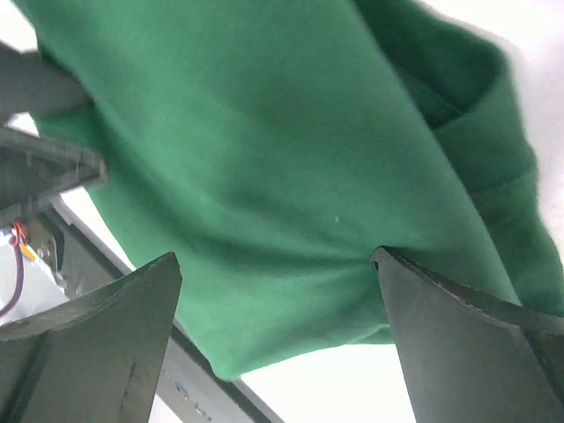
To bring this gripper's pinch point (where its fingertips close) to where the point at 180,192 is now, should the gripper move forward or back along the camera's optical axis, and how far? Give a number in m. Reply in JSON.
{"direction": "forward", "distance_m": 0.036}

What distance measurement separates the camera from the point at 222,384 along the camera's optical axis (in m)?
0.303

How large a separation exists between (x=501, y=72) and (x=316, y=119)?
0.060m

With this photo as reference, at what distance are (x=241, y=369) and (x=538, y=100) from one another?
20.3 cm

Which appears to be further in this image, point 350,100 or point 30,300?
point 30,300

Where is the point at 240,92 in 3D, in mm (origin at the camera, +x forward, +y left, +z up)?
(137, 17, 49)

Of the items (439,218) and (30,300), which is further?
(30,300)

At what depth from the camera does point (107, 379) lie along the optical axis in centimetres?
8.7

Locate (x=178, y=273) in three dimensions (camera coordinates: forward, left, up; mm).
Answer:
(147, 45, -25)

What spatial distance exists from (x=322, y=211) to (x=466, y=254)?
0.181 ft

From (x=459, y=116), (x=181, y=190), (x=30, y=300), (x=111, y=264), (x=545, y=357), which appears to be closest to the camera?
(x=545, y=357)

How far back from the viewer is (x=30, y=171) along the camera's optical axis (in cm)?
13.1

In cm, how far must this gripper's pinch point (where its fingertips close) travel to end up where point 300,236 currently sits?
1.3

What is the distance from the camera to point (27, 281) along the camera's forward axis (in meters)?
0.492

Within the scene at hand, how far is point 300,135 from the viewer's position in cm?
13.4

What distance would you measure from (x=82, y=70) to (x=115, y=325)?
163 millimetres

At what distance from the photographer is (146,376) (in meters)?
0.111

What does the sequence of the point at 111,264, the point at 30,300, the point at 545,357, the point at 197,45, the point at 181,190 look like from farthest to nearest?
the point at 30,300, the point at 111,264, the point at 181,190, the point at 197,45, the point at 545,357

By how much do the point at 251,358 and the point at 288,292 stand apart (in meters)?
0.066

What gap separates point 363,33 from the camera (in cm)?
11.1

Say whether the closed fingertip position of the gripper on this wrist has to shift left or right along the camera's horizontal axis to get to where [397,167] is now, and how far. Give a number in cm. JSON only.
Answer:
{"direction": "right", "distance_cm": 4.1}

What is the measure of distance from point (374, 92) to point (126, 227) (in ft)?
0.576

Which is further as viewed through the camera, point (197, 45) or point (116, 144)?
point (116, 144)

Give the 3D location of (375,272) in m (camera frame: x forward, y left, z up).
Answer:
(0.150, -0.041, -0.025)

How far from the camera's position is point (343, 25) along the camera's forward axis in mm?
112

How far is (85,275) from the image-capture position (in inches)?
14.19

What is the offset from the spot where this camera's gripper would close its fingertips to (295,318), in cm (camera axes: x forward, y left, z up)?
(2.2, -0.8, -3.4)
